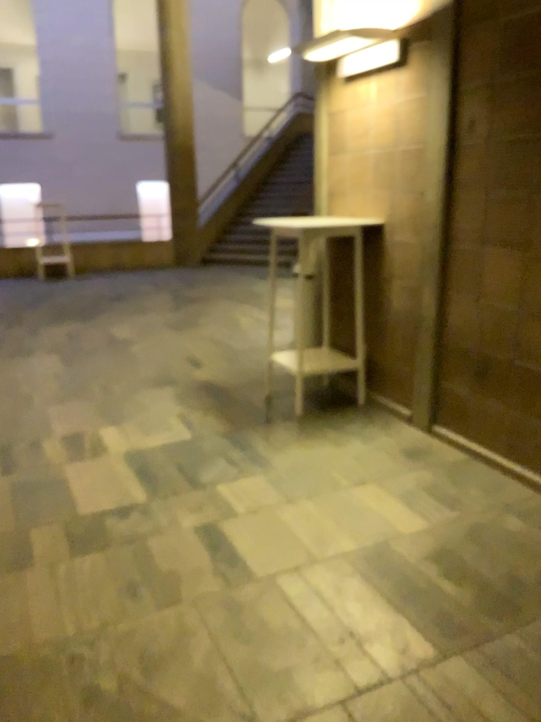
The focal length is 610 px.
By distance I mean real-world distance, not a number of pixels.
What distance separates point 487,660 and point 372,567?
0.54 meters

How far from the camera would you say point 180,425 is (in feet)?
11.9

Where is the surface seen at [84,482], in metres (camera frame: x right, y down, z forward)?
(-0.89, 0.62, 2.95)

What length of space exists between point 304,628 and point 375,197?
2.67m

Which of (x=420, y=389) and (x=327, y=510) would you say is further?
(x=420, y=389)

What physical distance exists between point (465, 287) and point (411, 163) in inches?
31.5

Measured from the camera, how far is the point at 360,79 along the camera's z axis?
381 centimetres

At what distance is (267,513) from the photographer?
2668 mm

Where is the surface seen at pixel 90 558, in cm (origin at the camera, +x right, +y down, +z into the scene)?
(-69, 78, 234)

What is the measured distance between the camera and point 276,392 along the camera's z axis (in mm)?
4184

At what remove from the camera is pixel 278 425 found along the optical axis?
3.63 metres

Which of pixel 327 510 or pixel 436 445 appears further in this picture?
pixel 436 445

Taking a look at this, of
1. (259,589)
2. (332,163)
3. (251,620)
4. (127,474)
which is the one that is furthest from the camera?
(332,163)

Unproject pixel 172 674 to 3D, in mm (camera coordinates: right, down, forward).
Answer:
(-284, 935, 1786)

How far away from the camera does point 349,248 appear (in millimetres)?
4105

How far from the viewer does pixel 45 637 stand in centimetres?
194

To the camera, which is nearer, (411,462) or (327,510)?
(327,510)

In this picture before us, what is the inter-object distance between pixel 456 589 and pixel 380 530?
44 cm

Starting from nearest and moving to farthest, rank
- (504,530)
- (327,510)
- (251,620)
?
(251,620) → (504,530) → (327,510)

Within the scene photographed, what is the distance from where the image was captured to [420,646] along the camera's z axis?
74.3 inches

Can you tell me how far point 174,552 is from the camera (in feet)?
7.81

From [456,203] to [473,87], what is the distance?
546 millimetres

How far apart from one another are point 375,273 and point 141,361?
2.04 meters
